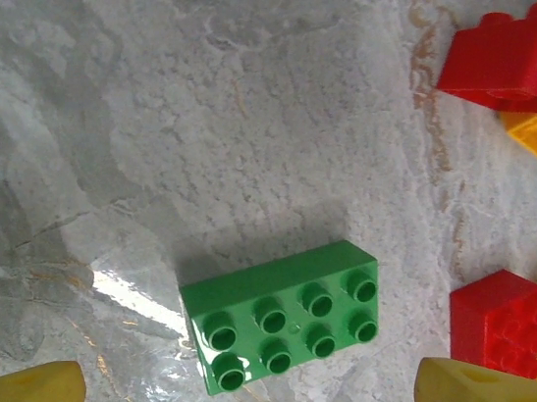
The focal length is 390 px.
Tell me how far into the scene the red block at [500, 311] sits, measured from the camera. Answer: 0.157 m
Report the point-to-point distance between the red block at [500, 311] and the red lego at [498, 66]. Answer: 0.098 m
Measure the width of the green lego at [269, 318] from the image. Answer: 0.035 m
